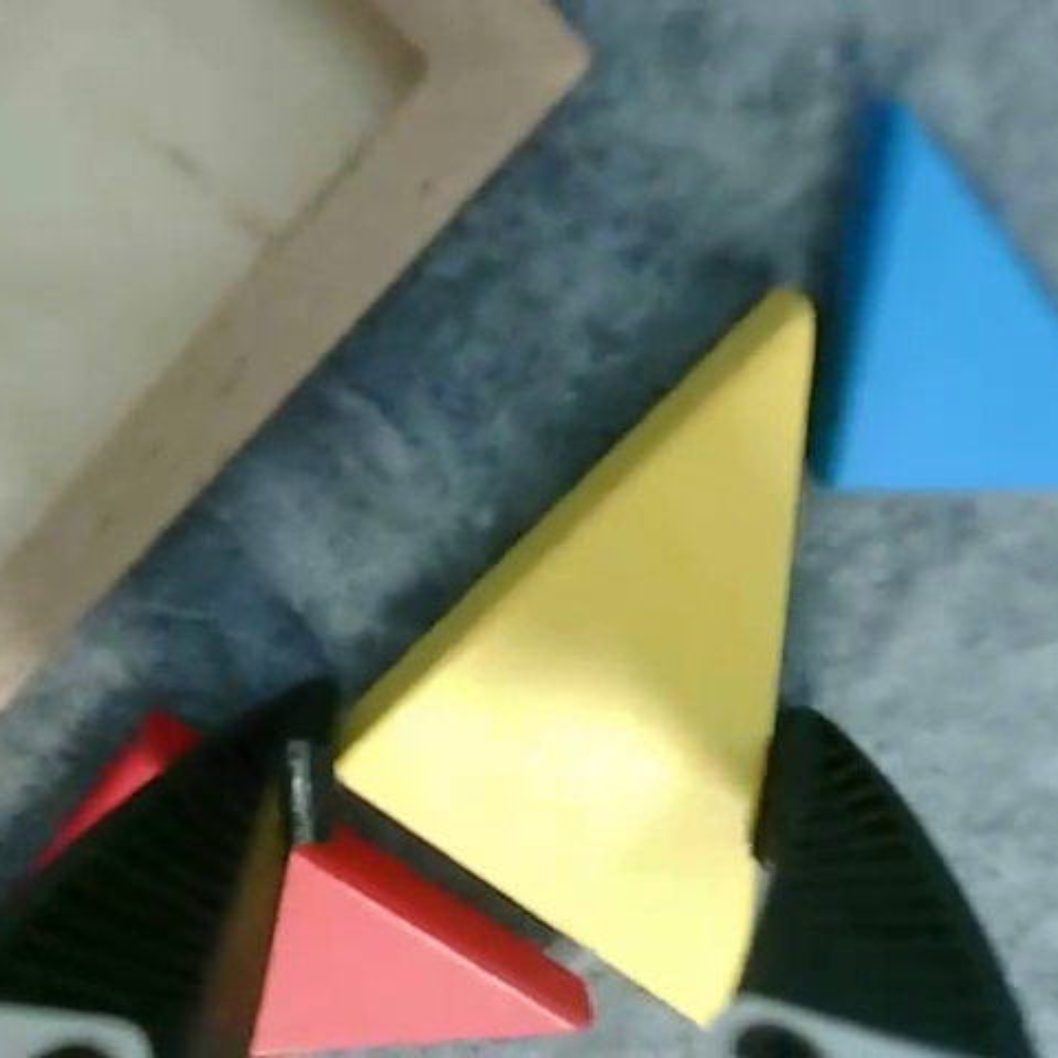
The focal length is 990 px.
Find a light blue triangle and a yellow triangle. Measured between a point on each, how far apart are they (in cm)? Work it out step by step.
Light blue triangle: pixel (942, 331), depth ≈ 8.9 cm
Yellow triangle: pixel (624, 664), depth ≈ 10.3 cm
Gap in the image plane ≈ 4.1 cm
Depth gap = 10.3 − 8.9 = 1.4 cm
Distance = √(gap in the image plane² + depth gap²) = √(4.1² + 1.4²) = 4.3 cm
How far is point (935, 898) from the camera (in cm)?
8.6
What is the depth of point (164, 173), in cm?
9.3
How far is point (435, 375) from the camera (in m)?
0.101
